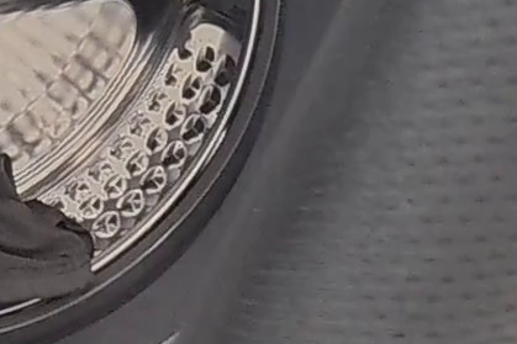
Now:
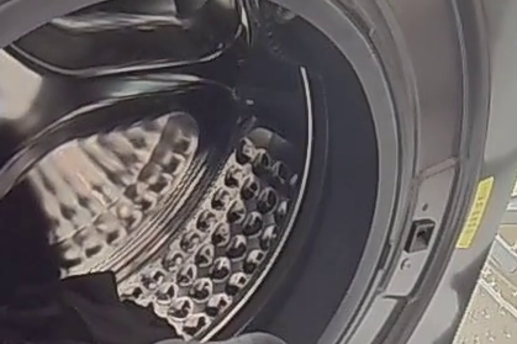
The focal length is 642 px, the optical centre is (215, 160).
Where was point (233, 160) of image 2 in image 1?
[174, 56]
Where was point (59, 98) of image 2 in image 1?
out of view
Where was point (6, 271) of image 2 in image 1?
out of view
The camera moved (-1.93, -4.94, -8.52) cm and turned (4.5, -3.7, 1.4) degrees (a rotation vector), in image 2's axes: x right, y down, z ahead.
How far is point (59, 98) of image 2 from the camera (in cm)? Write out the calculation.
In image 1: out of view, so can't triangulate
Depth by eye ≈ 54.1 cm
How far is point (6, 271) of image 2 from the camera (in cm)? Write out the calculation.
In image 1: out of view, so can't triangulate
Depth by eye ≈ 60.2 cm
